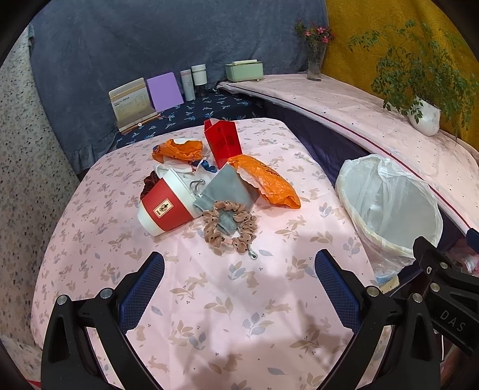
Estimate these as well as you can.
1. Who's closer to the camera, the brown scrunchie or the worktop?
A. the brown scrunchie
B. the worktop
B
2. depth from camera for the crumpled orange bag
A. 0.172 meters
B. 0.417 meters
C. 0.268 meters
C
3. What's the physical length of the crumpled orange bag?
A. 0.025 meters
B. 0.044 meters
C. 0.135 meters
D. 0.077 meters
C
